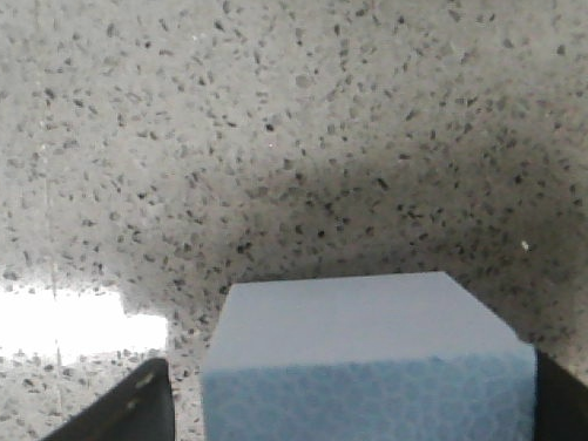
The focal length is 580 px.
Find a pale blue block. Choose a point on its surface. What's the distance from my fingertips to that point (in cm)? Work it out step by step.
Where the fingertips would meet: pixel (354, 398), depth ≈ 11.7 cm
Pale blue block: pixel (369, 400), depth ≈ 10.1 cm
Ahead = object depth - fingertip depth = 10.1 - 11.7 = -1.6 cm
Right of the fingertips ≈ 0.2 cm
Down from the fingertips ≈ -0.4 cm
Distance = √(ahead² + right² + down²) = √((-1.6)² + 0.2² + (-0.4)²) = 1.7 cm
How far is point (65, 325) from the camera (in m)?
0.154
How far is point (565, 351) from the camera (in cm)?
16.9
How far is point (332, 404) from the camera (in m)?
0.101
